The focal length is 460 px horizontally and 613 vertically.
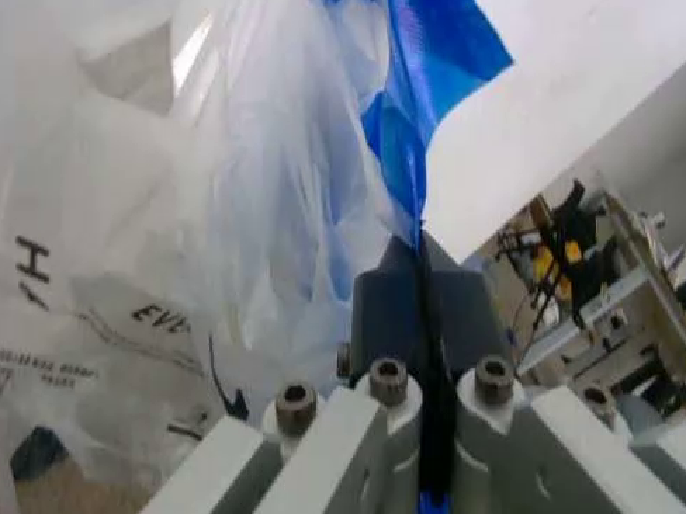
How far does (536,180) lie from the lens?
0.667 meters

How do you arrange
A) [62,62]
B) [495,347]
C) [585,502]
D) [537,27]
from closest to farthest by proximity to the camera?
1. [585,502]
2. [495,347]
3. [62,62]
4. [537,27]

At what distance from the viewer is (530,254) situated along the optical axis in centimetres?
346.5

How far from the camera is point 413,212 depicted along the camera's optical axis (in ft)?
0.433

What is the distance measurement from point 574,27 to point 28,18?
0.472 meters

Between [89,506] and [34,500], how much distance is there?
0.188 ft

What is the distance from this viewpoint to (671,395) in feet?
8.615

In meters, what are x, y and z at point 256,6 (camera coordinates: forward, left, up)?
(0.287, 0.053, 0.118)

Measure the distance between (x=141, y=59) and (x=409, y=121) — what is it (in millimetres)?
236

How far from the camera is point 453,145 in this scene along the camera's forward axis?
52.2cm

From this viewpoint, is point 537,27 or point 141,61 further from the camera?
point 537,27

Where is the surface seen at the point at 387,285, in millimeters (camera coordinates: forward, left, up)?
(118, -12, -6)

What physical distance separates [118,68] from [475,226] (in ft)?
1.713

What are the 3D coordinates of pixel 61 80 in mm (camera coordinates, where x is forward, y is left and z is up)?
(299, 178, 84)

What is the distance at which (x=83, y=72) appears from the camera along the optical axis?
0.300 m

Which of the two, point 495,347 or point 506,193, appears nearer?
point 495,347

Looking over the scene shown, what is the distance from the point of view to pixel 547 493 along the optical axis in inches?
2.84

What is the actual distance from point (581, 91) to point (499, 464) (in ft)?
1.874

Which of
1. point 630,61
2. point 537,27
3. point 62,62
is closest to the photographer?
point 62,62

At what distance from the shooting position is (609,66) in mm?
537

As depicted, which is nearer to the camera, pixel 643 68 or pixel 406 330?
pixel 406 330

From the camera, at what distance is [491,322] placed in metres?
0.106

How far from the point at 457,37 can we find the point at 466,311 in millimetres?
62
